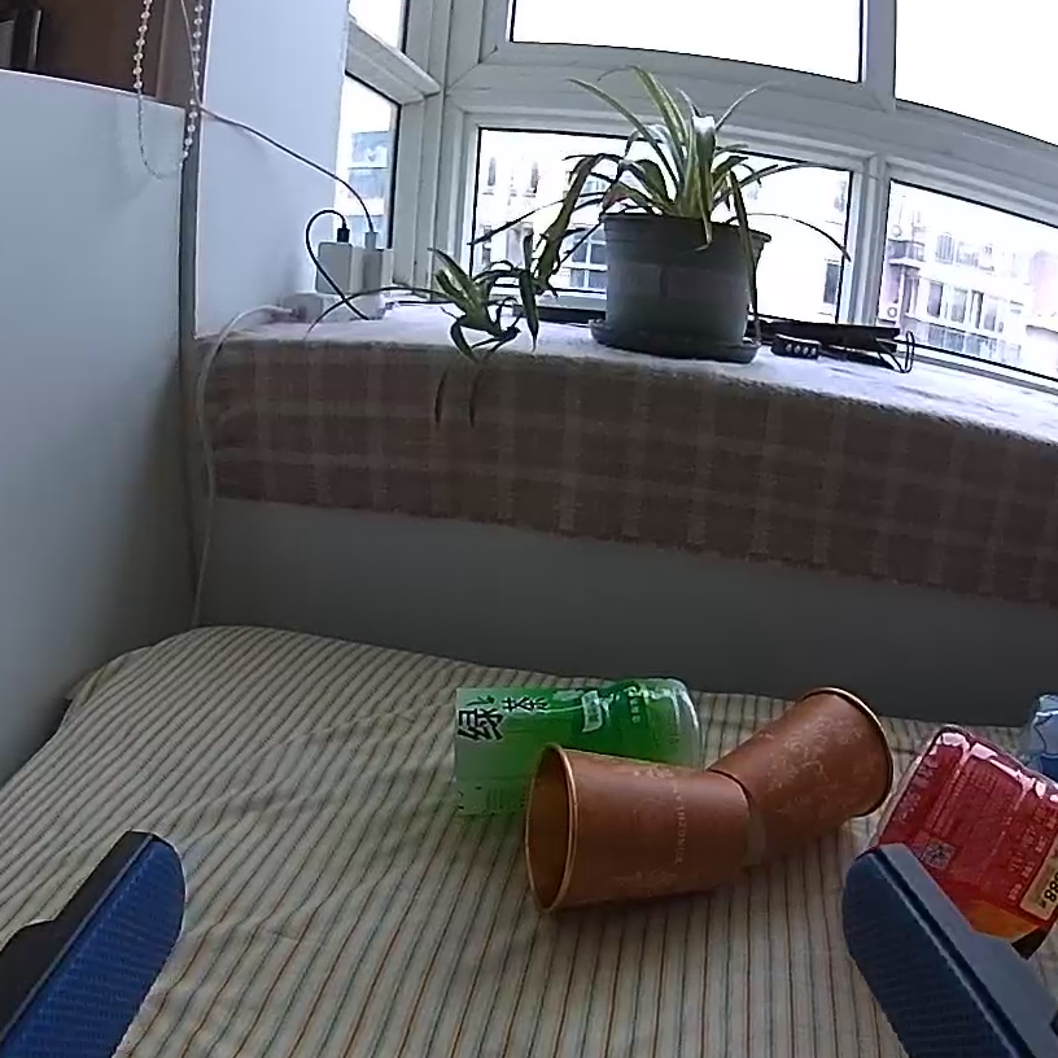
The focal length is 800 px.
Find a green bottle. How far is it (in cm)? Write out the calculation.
Pixel: (635, 715)
Endpoints: (454, 752), (700, 738)
Span in pixels = sqrt((700 - 454)**2 + (752 - 738)**2) = 246 px
Actual span ~ 11.5 cm
Distance from the camera = focal length * actual span / span in pixels = 800 * 11.5 / 246 = 37.4 cm
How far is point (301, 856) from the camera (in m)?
0.347
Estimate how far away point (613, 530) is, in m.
0.581
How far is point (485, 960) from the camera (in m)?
0.301
